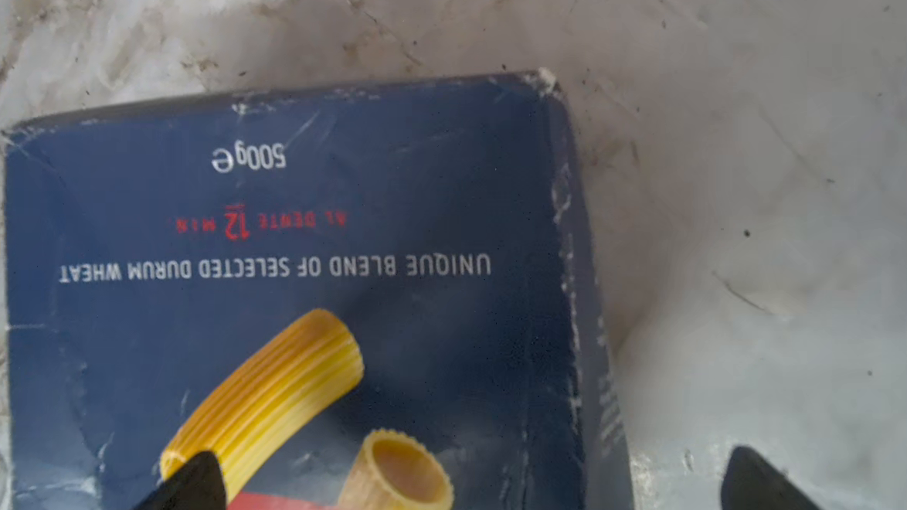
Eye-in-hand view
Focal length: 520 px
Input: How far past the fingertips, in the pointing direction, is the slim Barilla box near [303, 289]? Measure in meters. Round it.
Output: 0.03 m
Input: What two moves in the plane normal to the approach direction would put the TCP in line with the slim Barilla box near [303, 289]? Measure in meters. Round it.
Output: left by 0.04 m, up by 0.02 m
